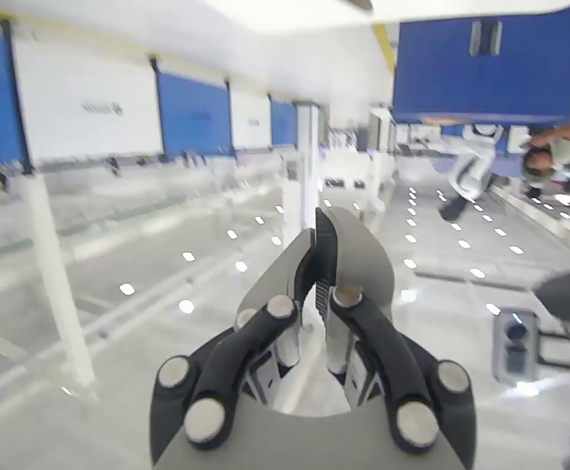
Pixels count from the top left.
Of the two, pixel (401, 103) and pixel (247, 408), which one is farther back?
pixel (401, 103)
Depth check: which is nearer the camera, pixel (534, 110) or pixel (352, 320)?
pixel (352, 320)
Camera distance of pixel (475, 108)? A rough figure will do.
965mm
Pixel (197, 393) is how far from the camera? A rough figure will do.
66mm
